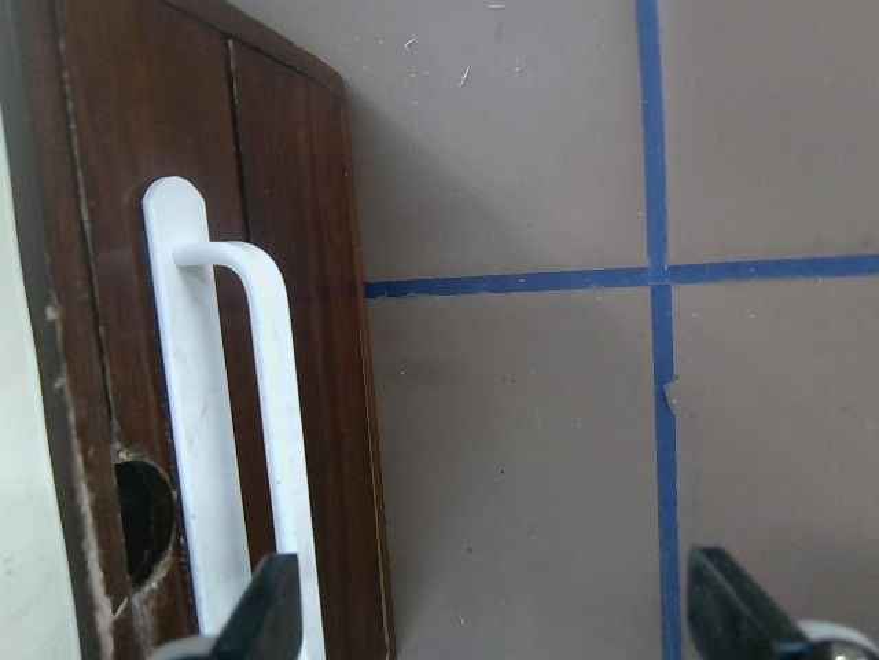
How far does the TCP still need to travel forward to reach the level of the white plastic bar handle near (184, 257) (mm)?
45 mm

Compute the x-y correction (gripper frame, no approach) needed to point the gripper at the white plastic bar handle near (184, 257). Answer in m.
0.092 m to the left, 0.077 m up

